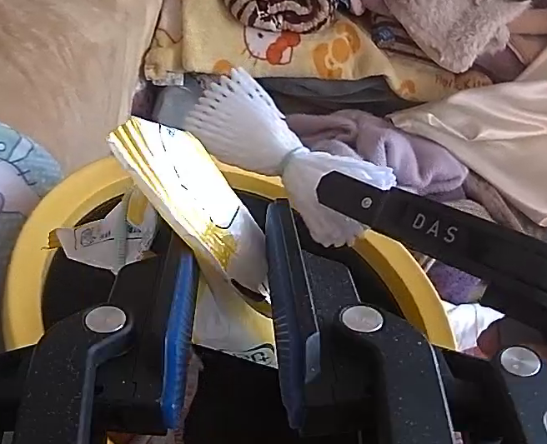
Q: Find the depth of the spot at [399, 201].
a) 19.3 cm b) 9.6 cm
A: a) 19.3 cm
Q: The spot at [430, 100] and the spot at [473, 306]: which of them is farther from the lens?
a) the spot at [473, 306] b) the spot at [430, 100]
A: b) the spot at [430, 100]
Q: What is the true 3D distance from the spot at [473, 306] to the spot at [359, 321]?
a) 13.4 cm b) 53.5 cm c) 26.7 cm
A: b) 53.5 cm
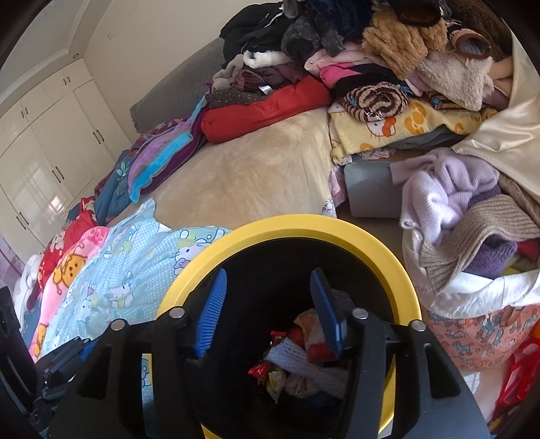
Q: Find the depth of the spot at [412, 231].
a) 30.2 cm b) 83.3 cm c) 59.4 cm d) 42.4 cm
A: a) 30.2 cm
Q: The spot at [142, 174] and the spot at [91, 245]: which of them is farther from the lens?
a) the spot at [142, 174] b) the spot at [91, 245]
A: a) the spot at [142, 174]
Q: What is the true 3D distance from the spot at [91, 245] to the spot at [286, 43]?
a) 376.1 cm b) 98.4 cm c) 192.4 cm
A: b) 98.4 cm
